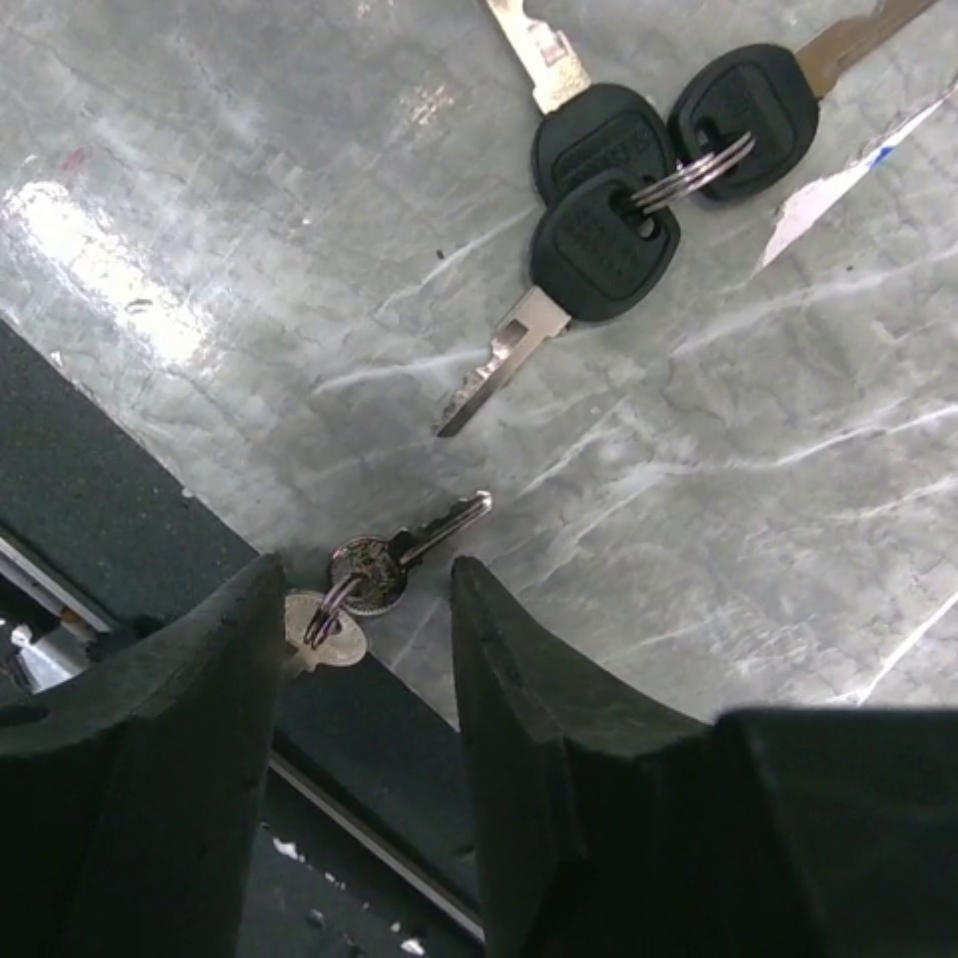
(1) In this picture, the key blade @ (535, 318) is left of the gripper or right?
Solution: right
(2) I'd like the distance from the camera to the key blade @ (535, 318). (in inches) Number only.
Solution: 5.5
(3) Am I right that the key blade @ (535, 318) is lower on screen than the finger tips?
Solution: no
